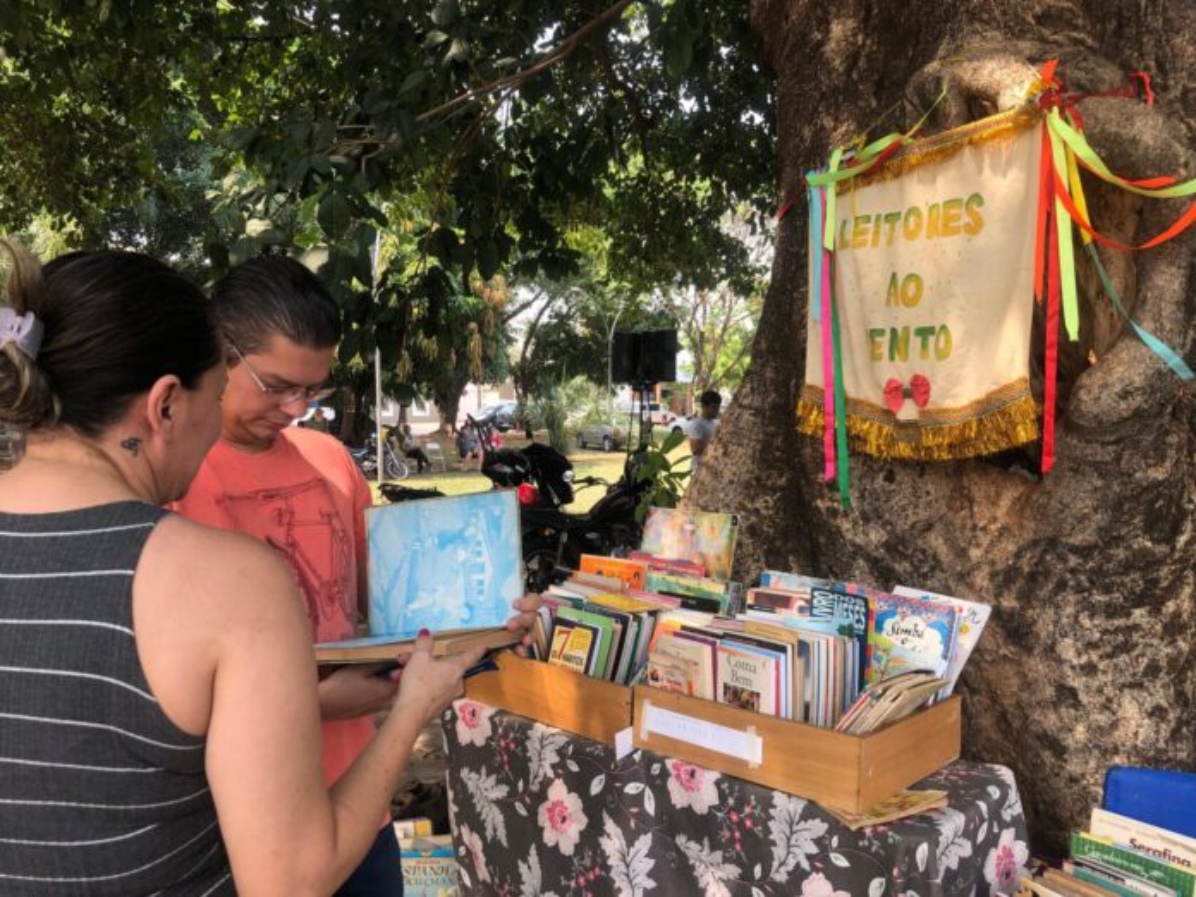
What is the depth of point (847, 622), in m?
2.10
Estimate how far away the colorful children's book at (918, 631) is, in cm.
209.6
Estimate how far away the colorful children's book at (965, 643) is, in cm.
209.2
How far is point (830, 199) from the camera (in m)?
2.84
